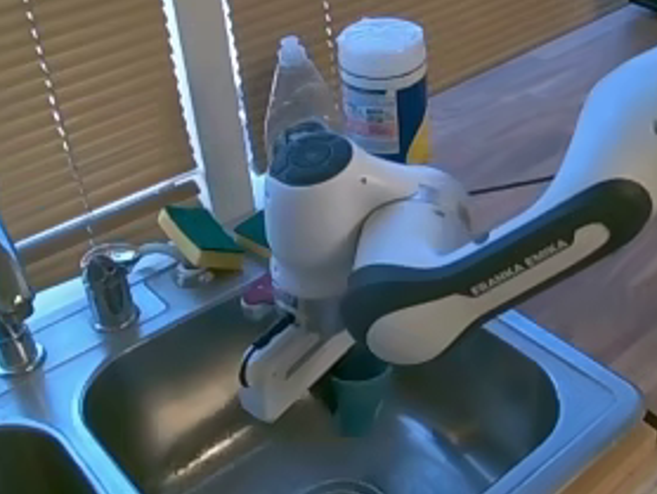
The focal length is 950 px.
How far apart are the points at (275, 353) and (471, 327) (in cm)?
20.8
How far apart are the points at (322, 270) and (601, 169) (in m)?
0.27
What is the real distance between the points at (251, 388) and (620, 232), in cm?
37.5
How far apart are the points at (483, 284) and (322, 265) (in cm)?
16.4
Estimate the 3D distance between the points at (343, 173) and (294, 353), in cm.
19.6
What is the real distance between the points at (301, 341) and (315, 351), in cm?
3.4
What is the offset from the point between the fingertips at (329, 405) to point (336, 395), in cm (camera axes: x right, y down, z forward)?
1.0, -1.5, -1.9
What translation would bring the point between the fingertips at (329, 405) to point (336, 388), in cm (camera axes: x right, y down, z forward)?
1.1, -2.4, -2.6
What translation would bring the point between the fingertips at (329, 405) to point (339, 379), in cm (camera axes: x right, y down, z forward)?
1.4, -3.5, -3.0
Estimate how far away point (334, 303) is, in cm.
84.2
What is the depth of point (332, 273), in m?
0.82
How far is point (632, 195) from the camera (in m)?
0.69
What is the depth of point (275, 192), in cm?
77.8
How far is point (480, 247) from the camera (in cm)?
71.6
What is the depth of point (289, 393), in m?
0.88
